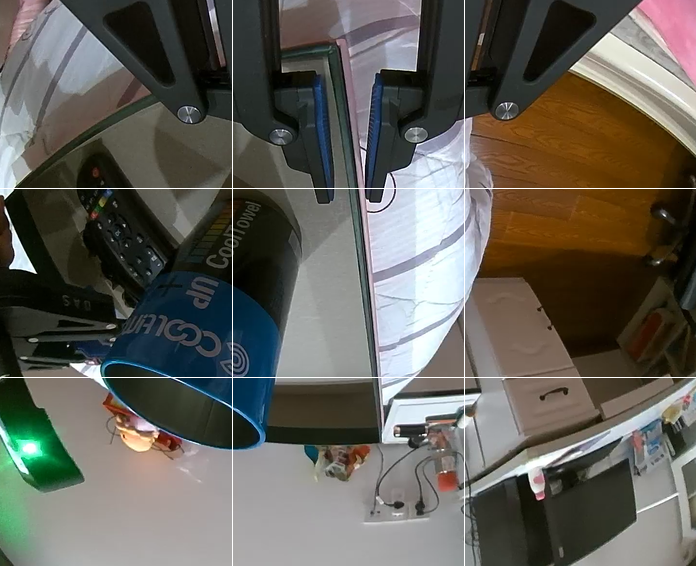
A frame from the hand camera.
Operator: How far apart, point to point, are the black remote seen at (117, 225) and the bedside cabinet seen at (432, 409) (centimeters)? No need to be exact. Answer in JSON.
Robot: {"result_cm": 95}
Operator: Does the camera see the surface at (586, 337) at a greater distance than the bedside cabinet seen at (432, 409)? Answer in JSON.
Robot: {"result": true}
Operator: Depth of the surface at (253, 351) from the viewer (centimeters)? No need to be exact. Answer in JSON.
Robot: {"result_cm": 9}
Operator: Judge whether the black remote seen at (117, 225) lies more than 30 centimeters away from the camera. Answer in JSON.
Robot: {"result": false}
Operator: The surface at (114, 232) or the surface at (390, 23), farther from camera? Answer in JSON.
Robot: {"result": "surface at (114, 232)"}
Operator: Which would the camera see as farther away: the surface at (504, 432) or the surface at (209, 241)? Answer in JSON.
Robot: {"result": "surface at (504, 432)"}
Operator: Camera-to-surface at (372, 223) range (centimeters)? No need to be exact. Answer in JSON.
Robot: {"result_cm": 16}
